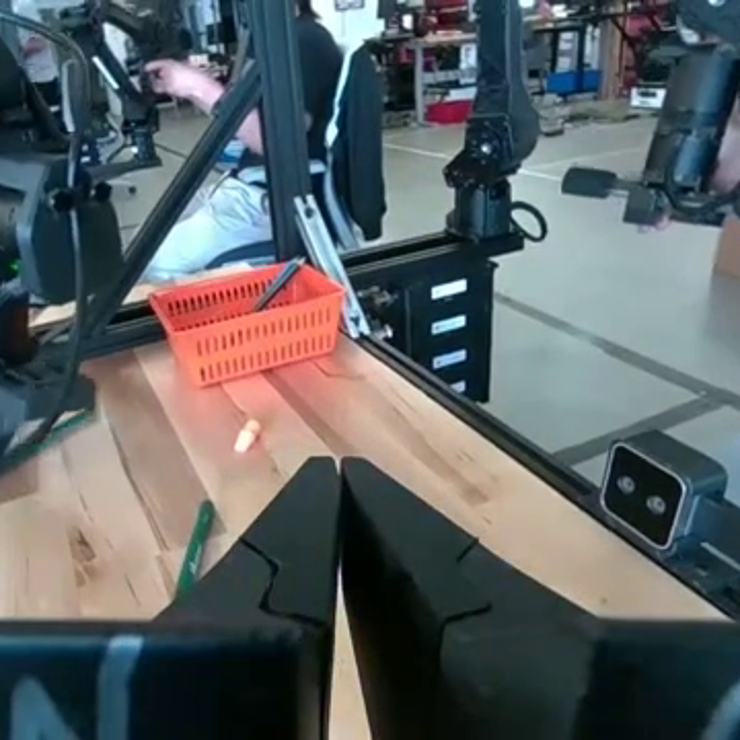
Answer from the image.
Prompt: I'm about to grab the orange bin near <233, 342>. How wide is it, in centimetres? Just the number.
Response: 14.7

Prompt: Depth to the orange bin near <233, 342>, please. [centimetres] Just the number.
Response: 53.6

